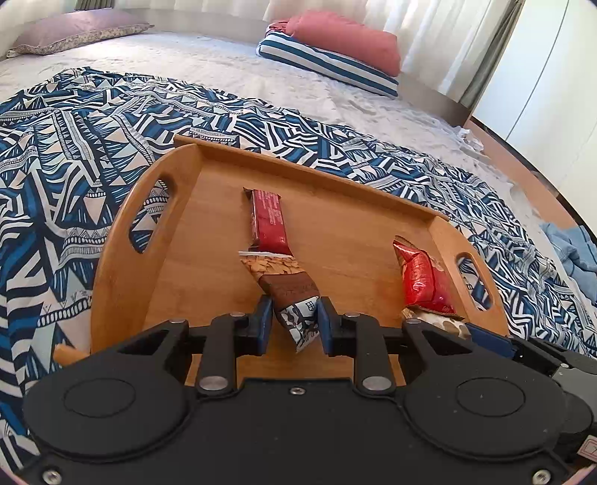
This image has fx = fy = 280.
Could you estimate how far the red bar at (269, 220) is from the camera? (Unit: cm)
It's about 23.2 cm away.
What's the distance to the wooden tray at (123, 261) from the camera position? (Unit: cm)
Approximately 14.7 cm.
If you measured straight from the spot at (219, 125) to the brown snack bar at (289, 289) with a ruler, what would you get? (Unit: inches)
Looks like 12.1 in.
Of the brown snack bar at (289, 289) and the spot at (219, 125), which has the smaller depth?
The brown snack bar at (289, 289) is nearer the lens.
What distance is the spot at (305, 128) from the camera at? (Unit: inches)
Its depth is about 18.0 in.
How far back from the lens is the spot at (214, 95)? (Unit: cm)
45.8 cm or so.
